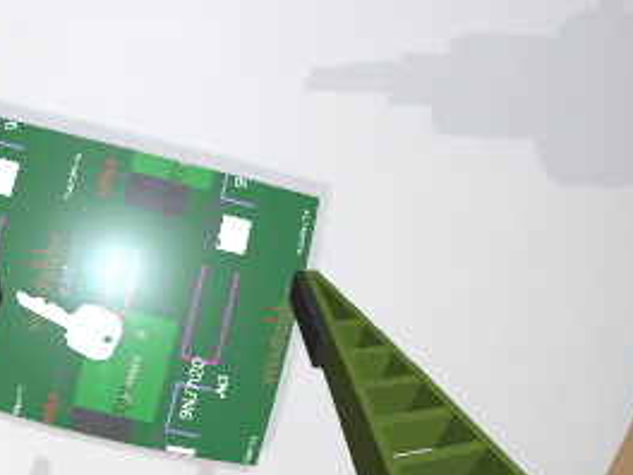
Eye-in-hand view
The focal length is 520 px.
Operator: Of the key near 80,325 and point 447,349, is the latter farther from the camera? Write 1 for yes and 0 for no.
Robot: 1
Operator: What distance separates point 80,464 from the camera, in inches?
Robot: 7.8 inches
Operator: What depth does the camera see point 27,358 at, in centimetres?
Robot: 18.3 centimetres
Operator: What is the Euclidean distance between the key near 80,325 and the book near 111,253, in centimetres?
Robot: 3.3 centimetres
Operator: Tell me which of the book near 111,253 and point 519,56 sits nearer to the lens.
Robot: the book near 111,253
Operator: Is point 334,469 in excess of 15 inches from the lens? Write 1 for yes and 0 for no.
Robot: 0
